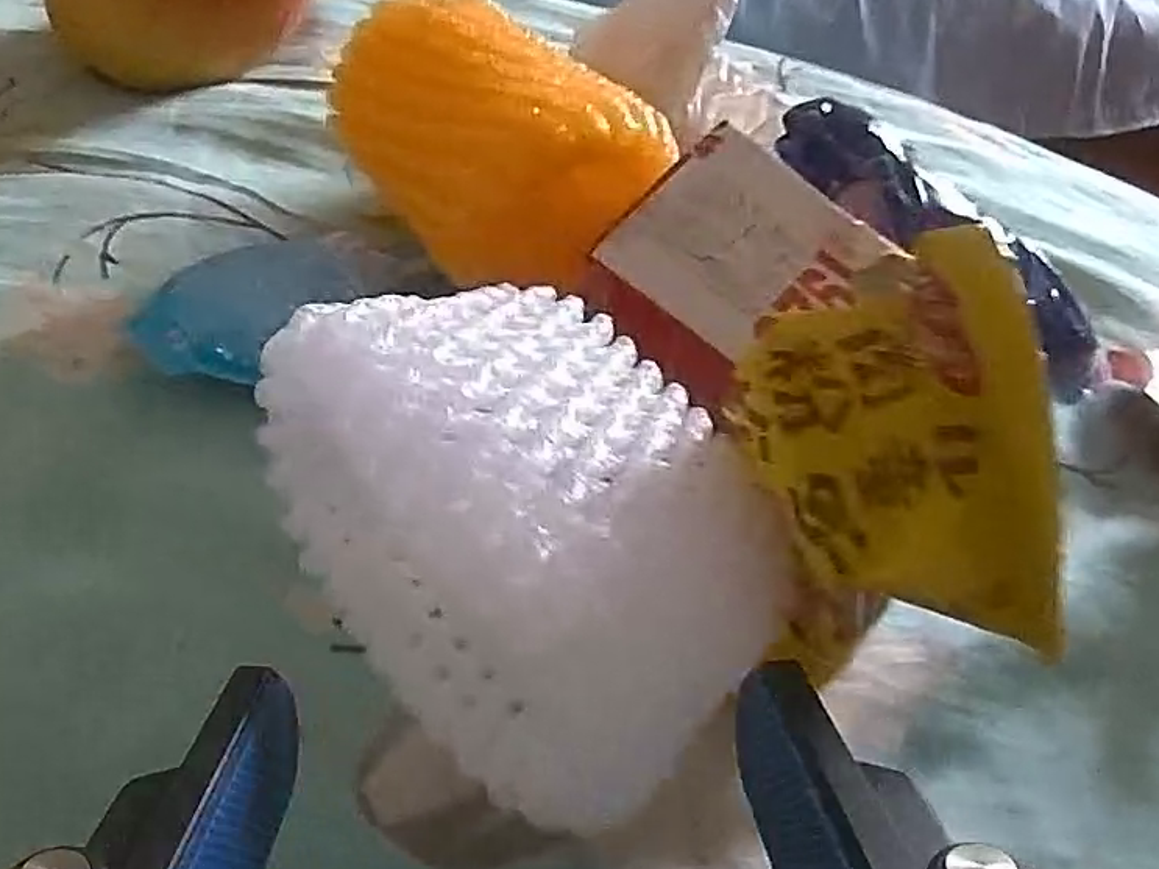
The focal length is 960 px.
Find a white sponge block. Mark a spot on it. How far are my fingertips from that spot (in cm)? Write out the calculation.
Where the fingertips would meet: pixel (517, 690), depth ≈ 13.1 cm
White sponge block: pixel (534, 535), depth ≈ 11.1 cm
Ahead = object depth - fingertip depth = 11.1 - 13.1 = -2.0 cm
Right of the fingertips ≈ 0.2 cm
Down from the fingertips ≈ -2.4 cm
Straight-line distance = √(ahead² + right² + down²) = √((-2.0)² + 0.2² + (-2.4)²) = 3.1 cm
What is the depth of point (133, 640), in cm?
14.8
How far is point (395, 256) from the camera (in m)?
0.222
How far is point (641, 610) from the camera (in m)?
0.114
